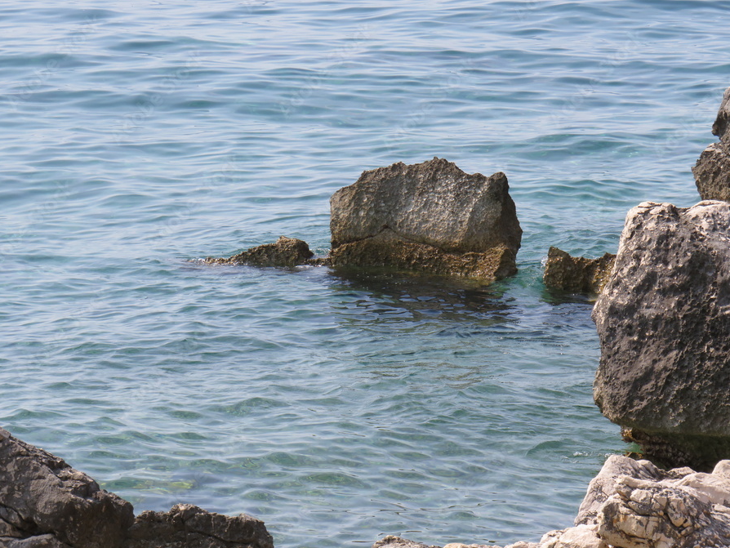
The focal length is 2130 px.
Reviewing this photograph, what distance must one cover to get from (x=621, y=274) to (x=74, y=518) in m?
6.20

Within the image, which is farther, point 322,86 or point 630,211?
point 322,86

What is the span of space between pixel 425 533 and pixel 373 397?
5.13m

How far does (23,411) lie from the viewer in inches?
750

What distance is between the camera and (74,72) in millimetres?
49986

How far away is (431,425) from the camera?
1834 cm

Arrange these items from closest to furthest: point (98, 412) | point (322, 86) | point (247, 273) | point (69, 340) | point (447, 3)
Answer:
point (98, 412) < point (69, 340) < point (247, 273) < point (322, 86) < point (447, 3)

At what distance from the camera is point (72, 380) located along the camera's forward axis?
2075 centimetres

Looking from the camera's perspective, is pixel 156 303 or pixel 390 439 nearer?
pixel 390 439

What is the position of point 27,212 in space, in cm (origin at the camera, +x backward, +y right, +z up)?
(-3415, -542, 98)

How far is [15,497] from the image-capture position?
1081 cm

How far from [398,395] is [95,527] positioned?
892cm

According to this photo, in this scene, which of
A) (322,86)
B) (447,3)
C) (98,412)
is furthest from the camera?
(447,3)

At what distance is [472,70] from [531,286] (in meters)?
24.3

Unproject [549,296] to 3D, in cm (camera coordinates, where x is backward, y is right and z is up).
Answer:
(-2512, 218, -27)

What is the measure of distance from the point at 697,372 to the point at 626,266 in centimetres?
114

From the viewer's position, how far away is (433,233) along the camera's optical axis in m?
26.1

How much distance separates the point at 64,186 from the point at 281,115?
9538mm

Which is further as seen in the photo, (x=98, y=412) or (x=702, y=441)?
(x=98, y=412)

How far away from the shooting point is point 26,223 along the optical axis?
33021mm

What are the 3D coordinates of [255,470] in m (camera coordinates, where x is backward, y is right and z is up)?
(-16.63, -0.86, -1.54)

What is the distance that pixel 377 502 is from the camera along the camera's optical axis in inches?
614

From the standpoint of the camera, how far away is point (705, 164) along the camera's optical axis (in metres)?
24.5
